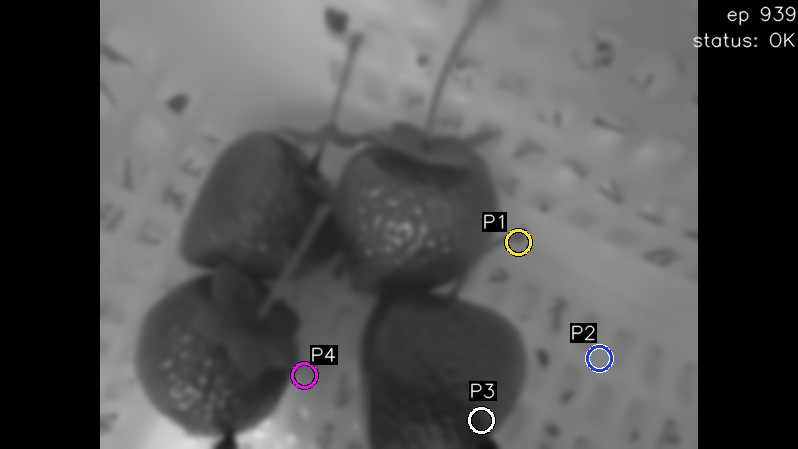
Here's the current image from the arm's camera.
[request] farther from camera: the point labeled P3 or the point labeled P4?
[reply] The point labeled P4
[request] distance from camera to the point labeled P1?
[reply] 125mm
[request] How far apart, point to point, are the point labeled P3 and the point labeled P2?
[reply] 47mm
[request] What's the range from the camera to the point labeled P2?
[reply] 116mm
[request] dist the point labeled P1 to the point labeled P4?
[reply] 79mm
